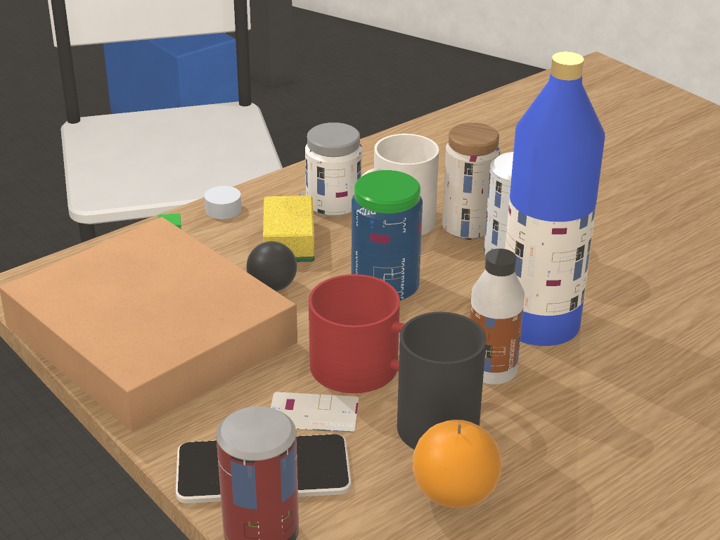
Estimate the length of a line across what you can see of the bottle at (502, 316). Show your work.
Actual size: about 5.1 cm
Edge pixels: (470, 314), (521, 318)
Apparent size = sqrt((521 - 470)^2 + (318 - 314)^2) = 51 px
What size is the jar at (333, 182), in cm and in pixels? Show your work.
Actual size: about 11.4 cm
Edge pixels: (333, 122), (333, 216)
Apparent size = 216 - 122 = 94 px
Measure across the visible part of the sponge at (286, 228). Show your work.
Actual size: about 5.8 cm
Edge pixels: (263, 228), (313, 228)
Apparent size = 313 - 263 = 50 px
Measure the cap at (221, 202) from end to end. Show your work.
Actual size: about 4.4 cm
Edge pixels: (204, 202), (240, 202)
Apparent size = 240 - 204 = 36 px
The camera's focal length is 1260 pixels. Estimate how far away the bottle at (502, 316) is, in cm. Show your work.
Depth = focal length * actual size / apparent size = 1260 * 5.1 / 51 = 126.0 cm
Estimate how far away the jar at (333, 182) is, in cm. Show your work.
Depth = focal length * actual size / apparent size = 1260 * 11.4 / 94 = 152.8 cm
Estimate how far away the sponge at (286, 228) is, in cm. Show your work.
Depth = focal length * actual size / apparent size = 1260 * 5.8 / 50 = 146.2 cm
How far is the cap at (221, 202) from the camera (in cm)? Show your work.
Depth = focal length * actual size / apparent size = 1260 * 4.4 / 36 = 154.0 cm
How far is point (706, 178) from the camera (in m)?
1.636
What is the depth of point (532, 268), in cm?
128.9
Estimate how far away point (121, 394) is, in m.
1.204
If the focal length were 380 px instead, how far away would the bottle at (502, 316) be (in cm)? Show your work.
Depth = focal length * actual size / apparent size = 380 * 5.1 / 51 = 38.0 cm
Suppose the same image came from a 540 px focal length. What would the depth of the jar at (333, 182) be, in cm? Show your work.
Depth = focal length * actual size / apparent size = 540 * 11.4 / 94 = 65.5 cm
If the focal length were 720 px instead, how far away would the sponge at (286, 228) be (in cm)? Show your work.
Depth = focal length * actual size / apparent size = 720 * 5.8 / 50 = 83.5 cm
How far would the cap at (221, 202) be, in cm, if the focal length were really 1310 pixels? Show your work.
Depth = focal length * actual size / apparent size = 1310 * 4.4 / 36 = 160.1 cm
